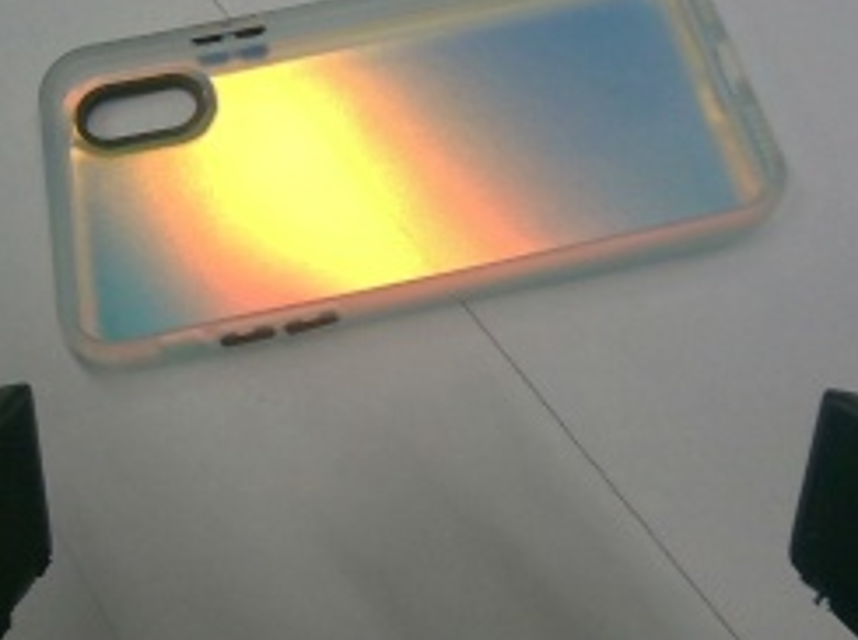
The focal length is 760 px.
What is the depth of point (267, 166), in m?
0.169
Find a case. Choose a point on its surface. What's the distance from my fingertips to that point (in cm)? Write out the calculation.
Where the fingertips would meet: pixel (404, 431), depth ≈ 11.2 cm
Case: pixel (393, 148), depth ≈ 16.8 cm
Ahead = object depth − fingertip depth = 16.8 − 11.2 = 5.6 cm
Right of the fingertips ≈ 0.2 cm
Down from the fingertips ≈ -5.8 cm
Total distance = √(ahead² + right² + down²) = √(5.6² + 0.2² + (-5.8)²) = 8.1 cm
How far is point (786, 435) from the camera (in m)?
0.143
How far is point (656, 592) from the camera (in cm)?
13.7
